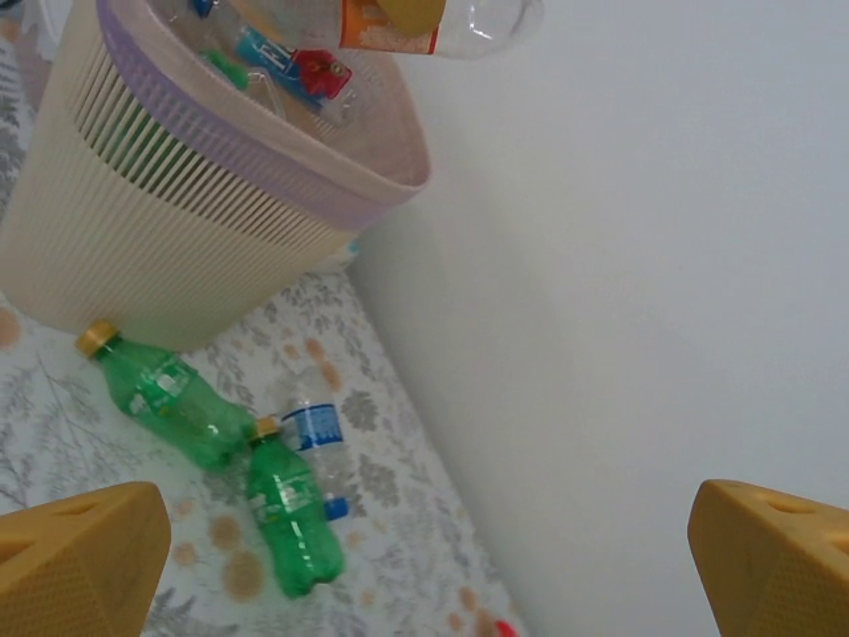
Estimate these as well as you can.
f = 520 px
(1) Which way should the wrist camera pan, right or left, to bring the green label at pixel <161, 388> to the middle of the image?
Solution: Left.
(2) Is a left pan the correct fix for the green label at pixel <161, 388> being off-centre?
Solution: Yes.
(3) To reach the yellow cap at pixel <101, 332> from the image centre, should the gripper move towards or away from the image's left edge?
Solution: Towards.
